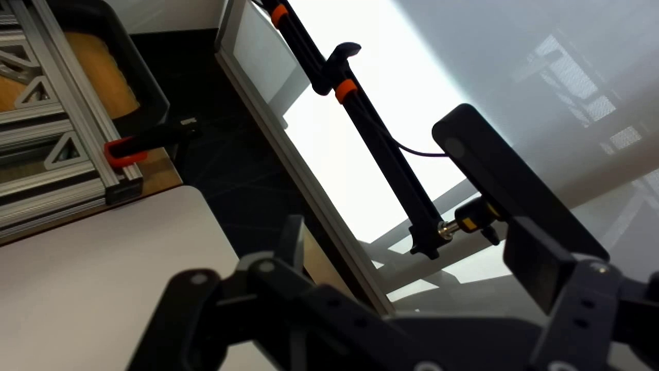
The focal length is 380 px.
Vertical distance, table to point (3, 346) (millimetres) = 0
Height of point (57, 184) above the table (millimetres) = 32
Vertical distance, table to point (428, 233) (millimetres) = 144
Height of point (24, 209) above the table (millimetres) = 31
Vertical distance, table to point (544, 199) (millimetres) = 260
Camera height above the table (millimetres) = 434
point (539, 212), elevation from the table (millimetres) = 254
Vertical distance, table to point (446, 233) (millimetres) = 160
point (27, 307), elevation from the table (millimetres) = 0
